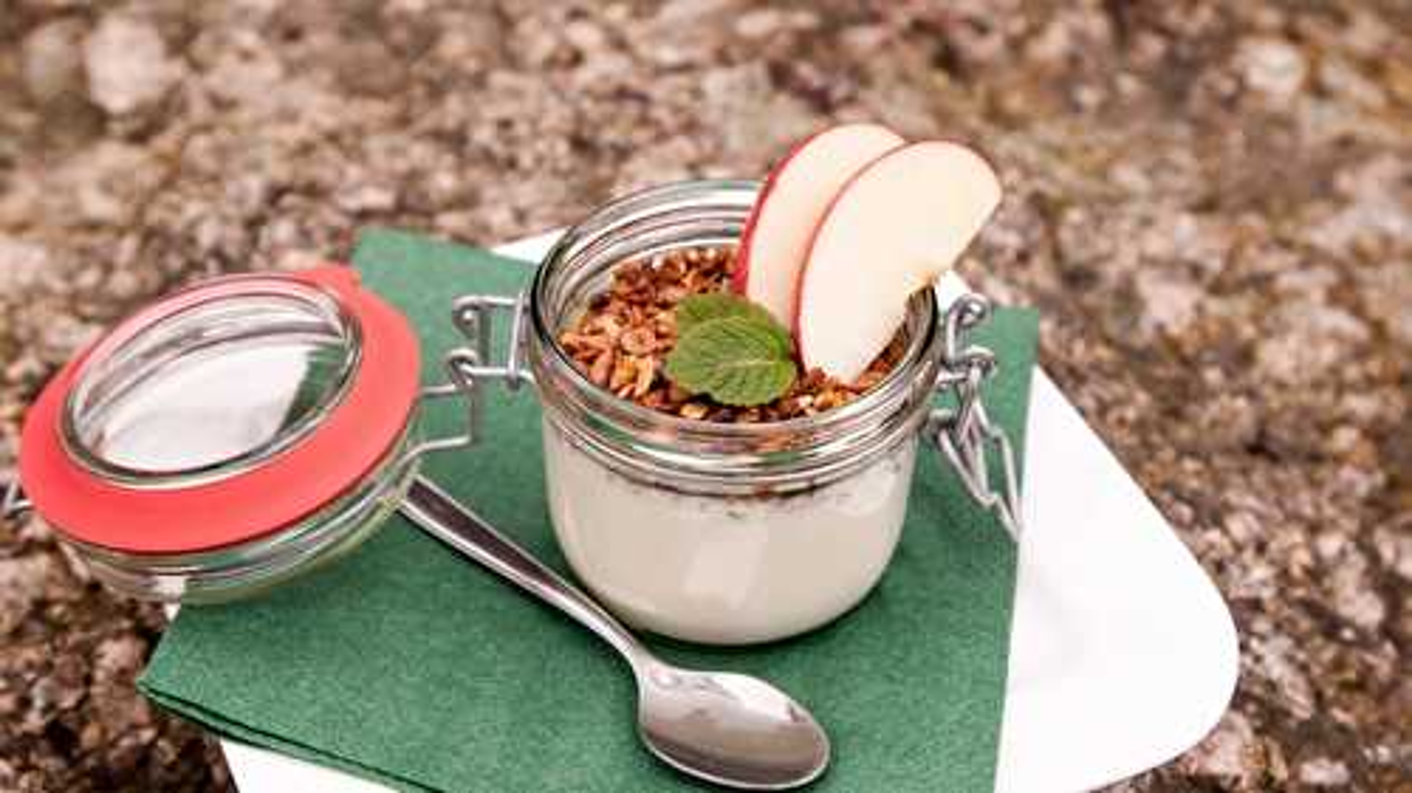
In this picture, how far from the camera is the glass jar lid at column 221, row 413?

52.9 centimetres.

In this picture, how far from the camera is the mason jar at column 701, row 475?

46.0 centimetres.

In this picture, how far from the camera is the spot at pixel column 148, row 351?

52.4 centimetres.

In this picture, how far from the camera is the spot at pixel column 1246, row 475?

62.6 centimetres.

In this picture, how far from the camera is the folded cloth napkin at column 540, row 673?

49.7 centimetres.

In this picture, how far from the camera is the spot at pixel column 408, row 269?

59.2 centimetres.

